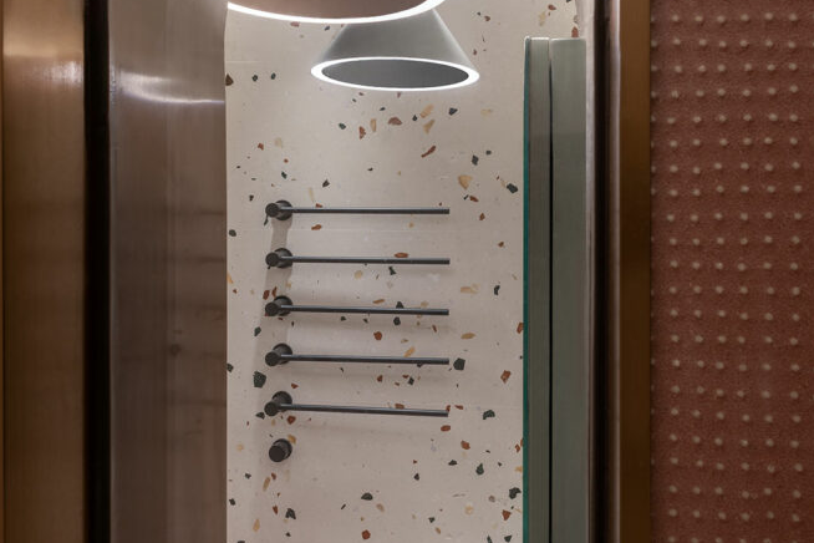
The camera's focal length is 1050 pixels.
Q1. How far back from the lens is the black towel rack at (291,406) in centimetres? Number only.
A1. 239

